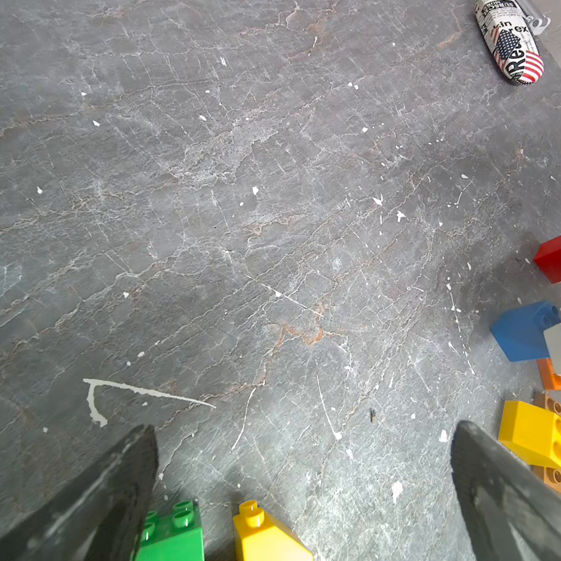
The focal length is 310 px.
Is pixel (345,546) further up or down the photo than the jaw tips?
Down.

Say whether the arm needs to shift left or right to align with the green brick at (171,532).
Left.

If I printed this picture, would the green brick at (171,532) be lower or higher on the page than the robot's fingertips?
Lower.

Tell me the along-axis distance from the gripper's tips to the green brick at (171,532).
~1.0 centimeters.

